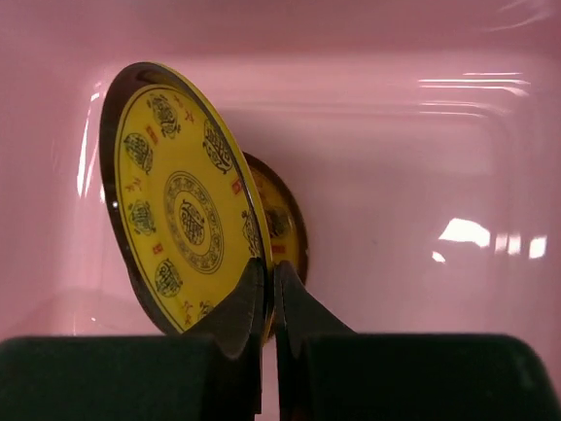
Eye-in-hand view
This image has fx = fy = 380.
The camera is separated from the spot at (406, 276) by 24.3cm.
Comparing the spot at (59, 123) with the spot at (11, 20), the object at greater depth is the spot at (59, 123).
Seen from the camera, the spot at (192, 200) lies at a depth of 18.0cm.
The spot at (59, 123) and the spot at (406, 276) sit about 30.0cm from each other.
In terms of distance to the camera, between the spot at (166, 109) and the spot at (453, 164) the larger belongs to the spot at (453, 164).
